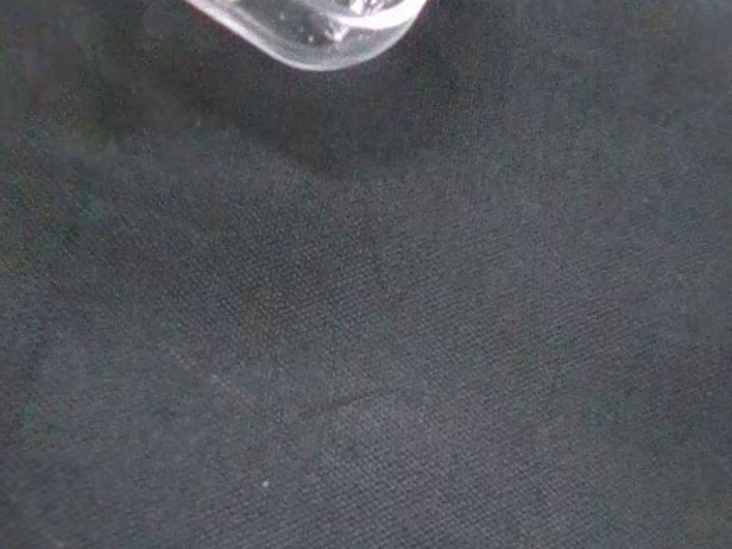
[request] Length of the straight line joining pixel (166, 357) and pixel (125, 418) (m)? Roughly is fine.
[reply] 0.01m
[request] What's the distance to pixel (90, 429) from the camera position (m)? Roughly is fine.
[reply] 0.14m
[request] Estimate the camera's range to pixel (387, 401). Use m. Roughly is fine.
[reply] 0.15m
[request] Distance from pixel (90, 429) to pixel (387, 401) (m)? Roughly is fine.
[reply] 0.04m
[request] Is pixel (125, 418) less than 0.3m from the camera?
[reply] yes
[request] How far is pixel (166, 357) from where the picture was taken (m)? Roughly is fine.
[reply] 0.14m
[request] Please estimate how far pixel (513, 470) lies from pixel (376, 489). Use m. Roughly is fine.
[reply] 0.02m
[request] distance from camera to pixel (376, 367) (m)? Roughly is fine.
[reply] 0.15m
